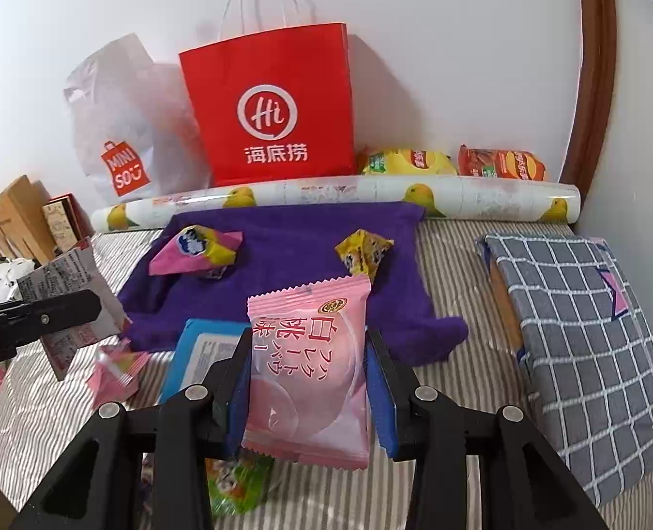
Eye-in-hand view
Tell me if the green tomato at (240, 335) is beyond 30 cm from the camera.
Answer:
Green tomato not visible
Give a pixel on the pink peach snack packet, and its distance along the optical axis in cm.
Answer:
(307, 374), 10.1 cm
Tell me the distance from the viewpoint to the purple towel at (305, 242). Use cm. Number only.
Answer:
38.5
